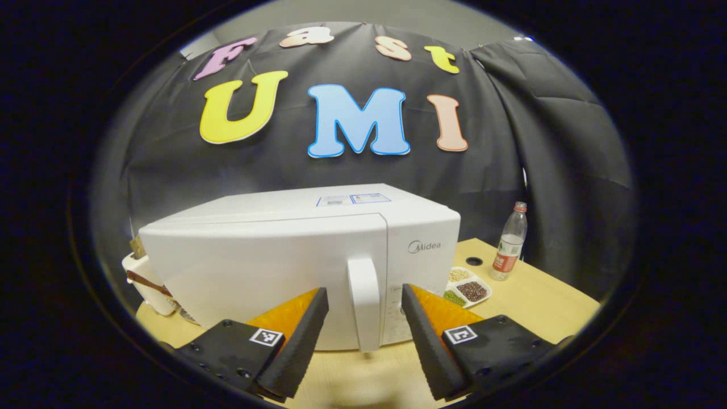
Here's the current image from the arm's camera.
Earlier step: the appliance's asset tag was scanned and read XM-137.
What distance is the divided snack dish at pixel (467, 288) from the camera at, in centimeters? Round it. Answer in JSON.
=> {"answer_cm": 36}
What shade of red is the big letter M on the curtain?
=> It isn't red; the M is light blue.
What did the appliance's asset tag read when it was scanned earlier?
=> The asset tag read XM-137.
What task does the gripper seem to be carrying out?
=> Grasping the microwave door handle
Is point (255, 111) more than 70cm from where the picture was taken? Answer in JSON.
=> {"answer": false}
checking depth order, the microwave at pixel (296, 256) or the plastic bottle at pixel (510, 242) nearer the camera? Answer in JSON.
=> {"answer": "microwave"}
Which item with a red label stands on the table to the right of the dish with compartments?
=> A plastic bottle
